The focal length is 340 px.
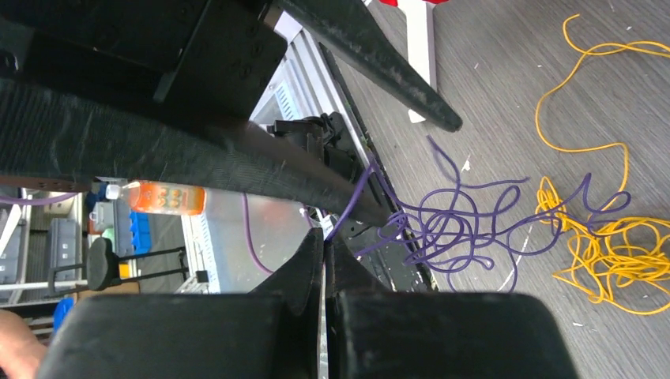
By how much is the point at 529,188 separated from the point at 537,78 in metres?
0.118

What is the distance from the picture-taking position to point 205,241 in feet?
2.720

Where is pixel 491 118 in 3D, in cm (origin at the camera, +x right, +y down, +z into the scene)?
(18.4, -8.7, 39.1)

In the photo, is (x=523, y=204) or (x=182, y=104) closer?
(x=182, y=104)

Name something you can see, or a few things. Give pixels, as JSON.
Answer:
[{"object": "purple cable", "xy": [450, 225]}]

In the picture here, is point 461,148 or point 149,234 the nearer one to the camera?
point 461,148

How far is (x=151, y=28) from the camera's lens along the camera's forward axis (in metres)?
0.095

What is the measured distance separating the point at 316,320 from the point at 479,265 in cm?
36.1

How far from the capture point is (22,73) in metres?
0.071

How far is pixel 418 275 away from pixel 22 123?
41.7 centimetres

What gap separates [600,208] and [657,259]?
0.056m

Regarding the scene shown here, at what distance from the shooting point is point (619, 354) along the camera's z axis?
292 millimetres

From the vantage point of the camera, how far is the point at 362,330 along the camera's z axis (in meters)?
0.033

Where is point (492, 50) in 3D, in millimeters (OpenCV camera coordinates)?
(190, -168, 398)

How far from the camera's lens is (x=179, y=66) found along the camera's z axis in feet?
0.356

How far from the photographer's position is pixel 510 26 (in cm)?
38.7

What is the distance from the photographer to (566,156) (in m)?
0.335

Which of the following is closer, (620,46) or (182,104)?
(182,104)
